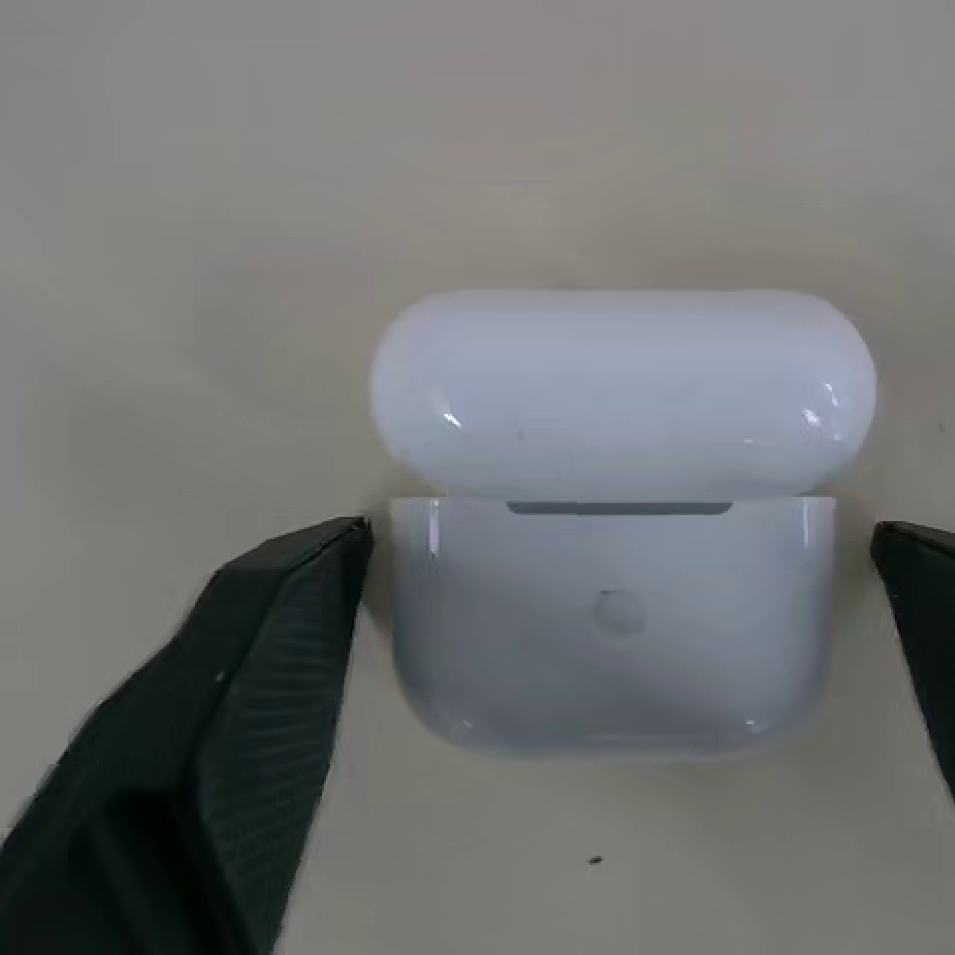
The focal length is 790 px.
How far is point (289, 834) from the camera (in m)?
0.071
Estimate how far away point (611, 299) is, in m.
0.077
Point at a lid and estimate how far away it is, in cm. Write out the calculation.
Pixel: (512, 396)
Opposite edges: (622, 293), (622, 502)
Size in pixels = 502 - 293 = 209 px
Actual size ≈ 2.0 cm
Distance = focal length · actual size / size in pixels = 790 · 2.0 / 209 = 7.6 cm
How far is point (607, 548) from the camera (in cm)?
8.4
